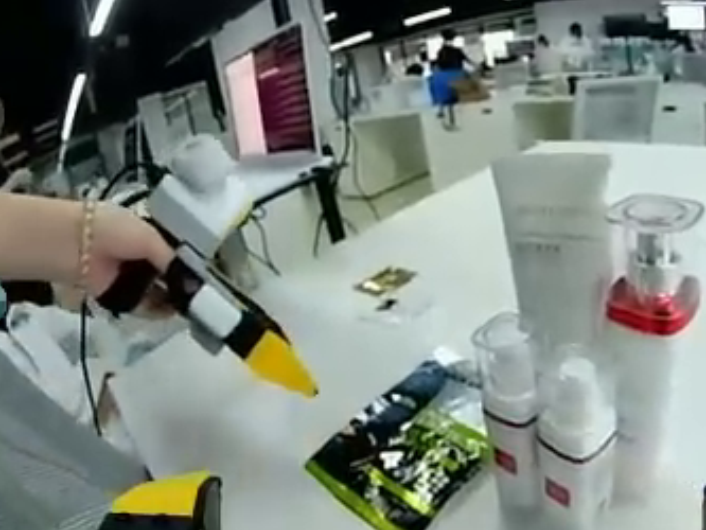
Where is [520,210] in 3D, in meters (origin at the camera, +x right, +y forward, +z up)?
(0.077, 0.197, 0.026)

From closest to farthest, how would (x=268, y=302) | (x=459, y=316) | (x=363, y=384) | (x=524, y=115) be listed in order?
(x=363, y=384) < (x=459, y=316) < (x=268, y=302) < (x=524, y=115)

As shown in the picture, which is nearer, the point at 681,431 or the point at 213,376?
the point at 681,431

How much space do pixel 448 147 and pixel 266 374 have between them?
293.6 centimetres

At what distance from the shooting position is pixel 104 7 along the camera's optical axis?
265.0 cm

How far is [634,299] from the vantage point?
15.8 centimetres

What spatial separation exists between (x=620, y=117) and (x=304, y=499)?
1.937 metres

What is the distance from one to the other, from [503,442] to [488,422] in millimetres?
12

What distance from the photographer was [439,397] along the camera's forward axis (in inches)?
12.74

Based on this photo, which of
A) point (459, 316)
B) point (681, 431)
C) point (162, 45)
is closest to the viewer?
point (681, 431)

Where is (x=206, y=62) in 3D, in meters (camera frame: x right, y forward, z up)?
(-1.763, 4.559, 2.275)

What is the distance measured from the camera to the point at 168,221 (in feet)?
0.999

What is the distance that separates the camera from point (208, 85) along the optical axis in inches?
182.58

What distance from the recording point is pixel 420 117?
3.177 meters

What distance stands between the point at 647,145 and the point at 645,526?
3.363 ft

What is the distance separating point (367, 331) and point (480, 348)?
0.281 m

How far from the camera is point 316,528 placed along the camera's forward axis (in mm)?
249

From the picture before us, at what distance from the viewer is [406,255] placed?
0.622 metres

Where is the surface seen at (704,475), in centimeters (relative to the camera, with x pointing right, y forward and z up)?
(19.9, 17.9, -12.6)

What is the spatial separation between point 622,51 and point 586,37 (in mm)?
632

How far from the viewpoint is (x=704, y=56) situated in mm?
2439

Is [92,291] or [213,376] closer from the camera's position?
[92,291]

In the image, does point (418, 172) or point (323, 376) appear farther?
point (418, 172)
